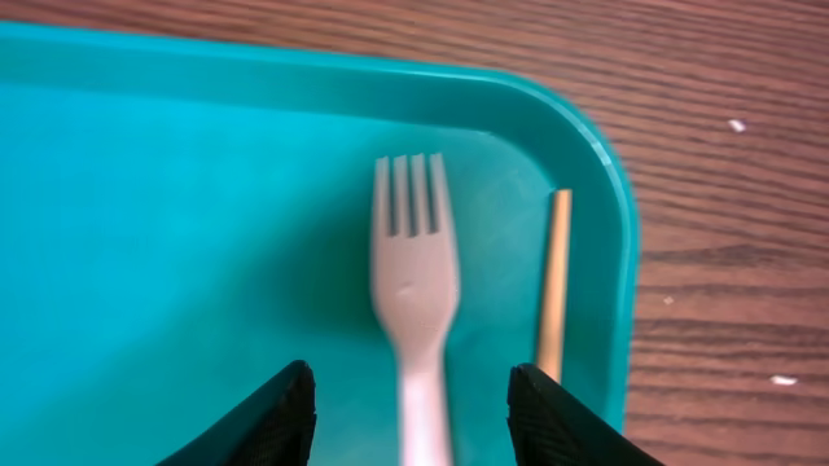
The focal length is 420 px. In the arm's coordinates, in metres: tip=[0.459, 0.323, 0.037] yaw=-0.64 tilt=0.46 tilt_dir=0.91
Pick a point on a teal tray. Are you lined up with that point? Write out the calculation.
Teal tray: pixel (191, 148)
Going straight down, the gripper lands at: (409, 347)
Error right in the picture: about -0.072 m
Error up in the picture: about 0.063 m
Picture right, in the arm's axes = (cos(yaw), sin(yaw)) = (cos(-0.64), sin(-0.64)) = (0.802, -0.597)
Picture up, in the arm's axes = (-sin(yaw), cos(yaw)) = (0.597, 0.802)
Move = error right * picture right + error up * picture up = -0.072 * (0.802, -0.597) + 0.063 * (0.597, 0.802) = (-0.020, 0.094) m
Goal = tip + move = (0.459, 0.323) + (-0.020, 0.094) = (0.439, 0.417) m
Distance to move = sqrt((-0.020)^2 + 0.094^2) = 0.096 m
Lined up (within 0.02 m)? 0.096 >= 0.02, so no
